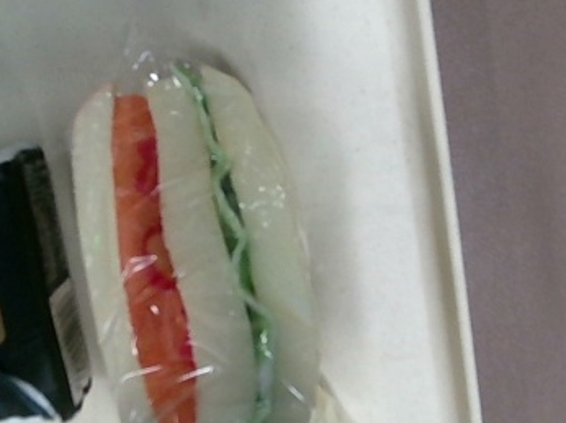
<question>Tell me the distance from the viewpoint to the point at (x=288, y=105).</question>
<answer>Around 0.180 m</answer>
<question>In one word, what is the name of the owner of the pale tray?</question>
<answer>Indeterminable</answer>
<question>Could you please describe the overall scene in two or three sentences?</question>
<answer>A filled bread roll, or a replica of one, lies in clear plastic wrapping on a pale tray, with orange-red and green fillings showing. A dark package bearing a barcode is partly visible at the left edge. A plain brownish surface extends beyond the rim of the tray on the right.</answer>
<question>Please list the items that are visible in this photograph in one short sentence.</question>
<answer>The photograph shows a plastic-wrapped item resembling a filled bread roll, a dark package with a barcode, and a pale tray on a brownish surface.</answer>
